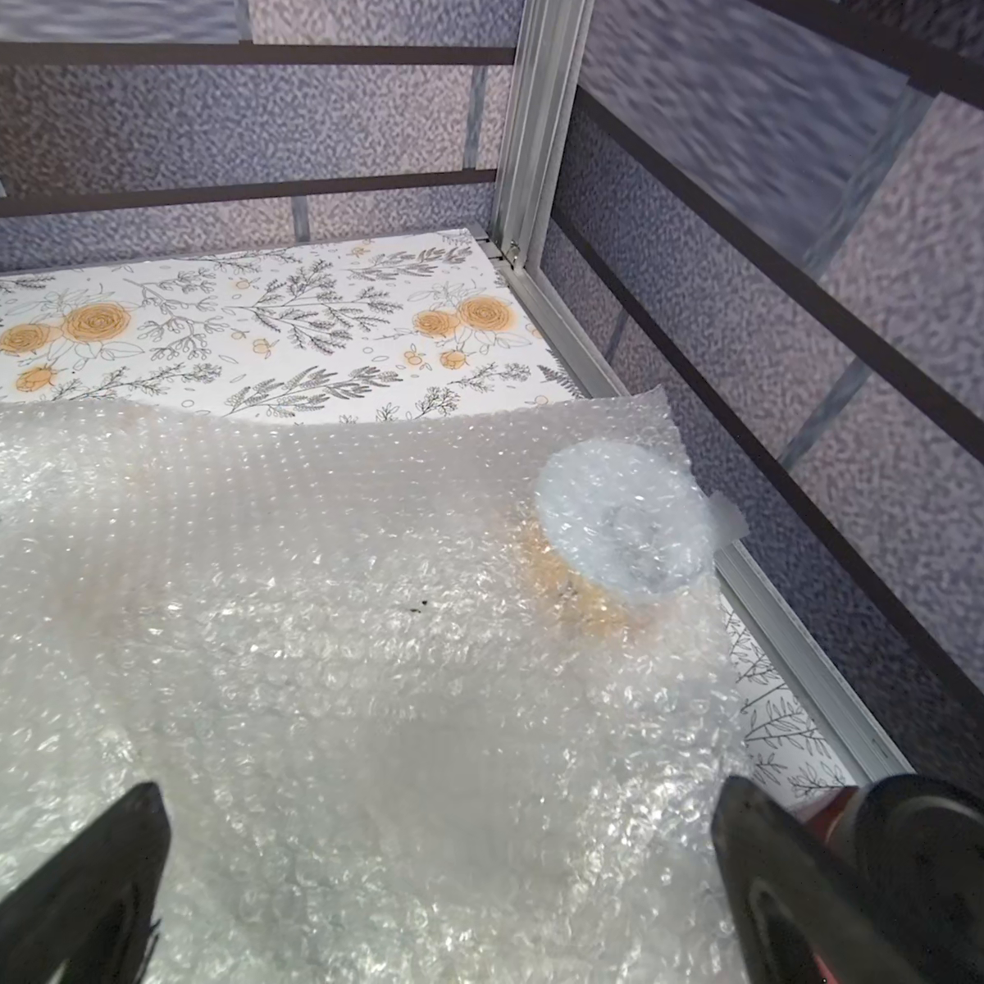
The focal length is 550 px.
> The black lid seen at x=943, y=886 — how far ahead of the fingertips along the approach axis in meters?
Roughly 0.020 meters.
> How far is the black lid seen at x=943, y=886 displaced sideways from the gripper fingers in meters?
Best guess: 0.125 meters to the right.
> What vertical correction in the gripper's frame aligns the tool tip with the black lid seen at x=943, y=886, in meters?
Go 0.054 meters down.
